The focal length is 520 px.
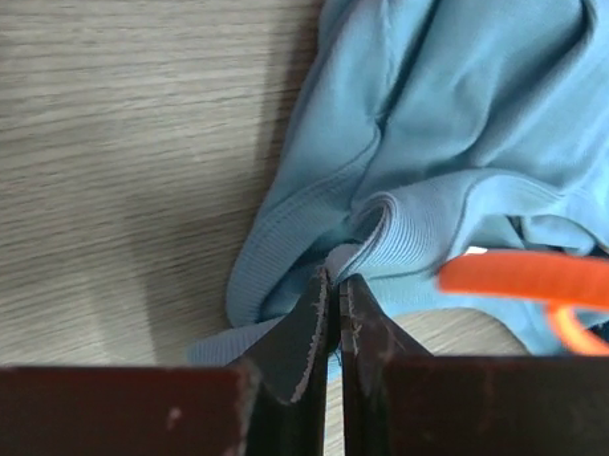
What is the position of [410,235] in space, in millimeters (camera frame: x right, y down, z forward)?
(33, 2, 159)

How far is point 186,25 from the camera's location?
0.558ft

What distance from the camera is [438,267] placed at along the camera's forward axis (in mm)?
171

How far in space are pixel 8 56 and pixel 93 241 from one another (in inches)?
2.29

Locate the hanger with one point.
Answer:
(600, 294)

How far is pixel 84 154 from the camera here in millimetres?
164

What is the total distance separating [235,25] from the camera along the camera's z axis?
0.585 ft

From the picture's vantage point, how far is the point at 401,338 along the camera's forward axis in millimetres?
93

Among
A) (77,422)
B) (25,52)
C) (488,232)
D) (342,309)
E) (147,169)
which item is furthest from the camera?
(488,232)

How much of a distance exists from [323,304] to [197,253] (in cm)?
8.8

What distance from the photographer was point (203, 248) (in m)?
0.189

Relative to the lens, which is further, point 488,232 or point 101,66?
point 488,232

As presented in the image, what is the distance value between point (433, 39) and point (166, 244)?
11.7 centimetres

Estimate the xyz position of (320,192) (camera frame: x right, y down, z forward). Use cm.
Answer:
(0.6, -1.3, 18.7)

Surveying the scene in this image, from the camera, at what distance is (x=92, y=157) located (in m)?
0.165

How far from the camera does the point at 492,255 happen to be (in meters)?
0.149

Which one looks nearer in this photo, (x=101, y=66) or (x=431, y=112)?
(x=101, y=66)

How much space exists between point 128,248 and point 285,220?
53 mm
